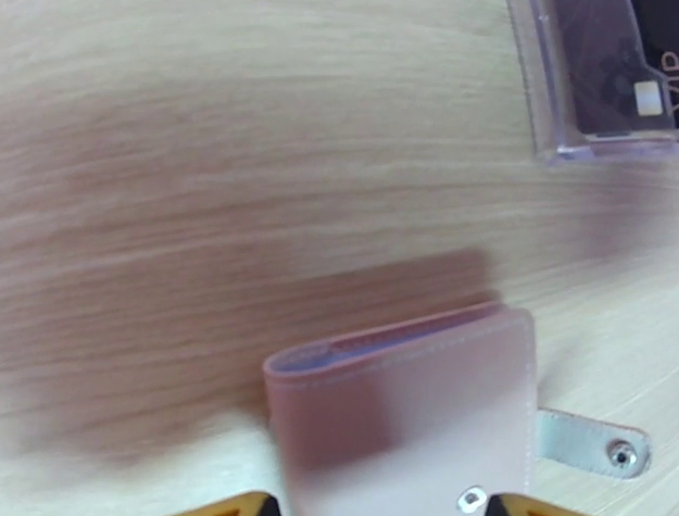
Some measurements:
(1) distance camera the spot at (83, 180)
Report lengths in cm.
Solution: That's 9.4 cm.
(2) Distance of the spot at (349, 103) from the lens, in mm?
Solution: 115 mm from the camera.
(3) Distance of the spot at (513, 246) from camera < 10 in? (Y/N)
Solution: Y
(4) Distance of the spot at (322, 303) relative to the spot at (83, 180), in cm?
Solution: Estimated: 6.9 cm.
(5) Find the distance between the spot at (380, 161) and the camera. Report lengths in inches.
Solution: About 4.7 in.
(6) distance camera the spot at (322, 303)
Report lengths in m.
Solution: Close to 0.118 m.
